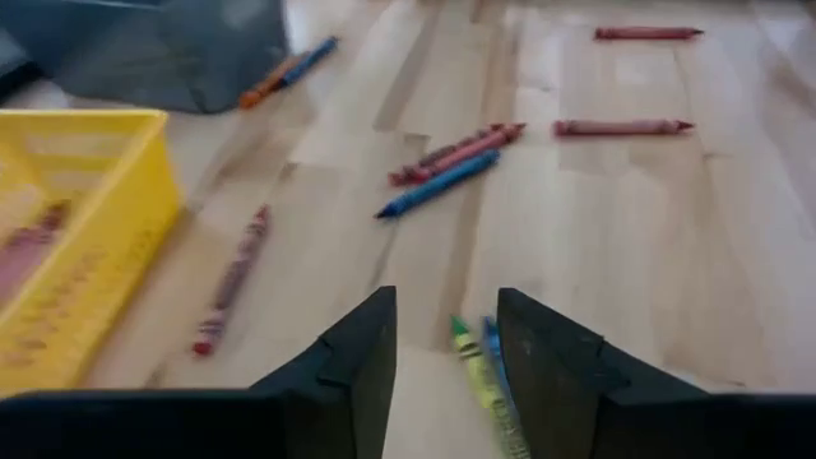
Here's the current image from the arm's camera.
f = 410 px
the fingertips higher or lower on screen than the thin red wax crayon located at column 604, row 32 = lower
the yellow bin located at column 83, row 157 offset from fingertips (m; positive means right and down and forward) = (-0.202, -0.016, 0.142)
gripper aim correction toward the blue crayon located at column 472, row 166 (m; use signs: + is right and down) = (0.027, -0.007)
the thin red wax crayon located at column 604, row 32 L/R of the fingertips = right
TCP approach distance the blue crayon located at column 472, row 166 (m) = 0.158
